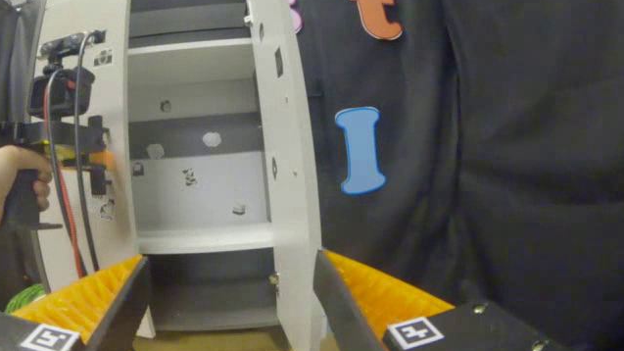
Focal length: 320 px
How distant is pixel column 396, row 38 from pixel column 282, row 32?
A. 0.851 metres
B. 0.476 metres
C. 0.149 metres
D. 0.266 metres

A

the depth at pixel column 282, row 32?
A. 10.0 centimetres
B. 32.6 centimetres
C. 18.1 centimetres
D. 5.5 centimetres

B

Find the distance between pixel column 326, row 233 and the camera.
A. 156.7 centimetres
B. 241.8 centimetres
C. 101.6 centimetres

C

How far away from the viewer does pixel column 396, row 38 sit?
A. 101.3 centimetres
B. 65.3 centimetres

A

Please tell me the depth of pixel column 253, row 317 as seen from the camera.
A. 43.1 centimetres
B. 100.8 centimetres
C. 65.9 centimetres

C

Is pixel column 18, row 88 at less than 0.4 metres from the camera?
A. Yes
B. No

B

